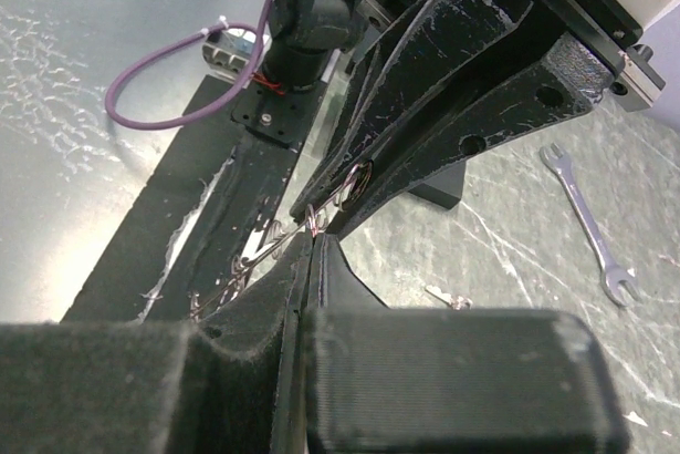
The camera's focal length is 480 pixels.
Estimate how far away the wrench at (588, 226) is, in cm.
59.7
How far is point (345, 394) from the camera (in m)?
0.03
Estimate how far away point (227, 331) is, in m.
0.07
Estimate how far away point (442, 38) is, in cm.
13.8
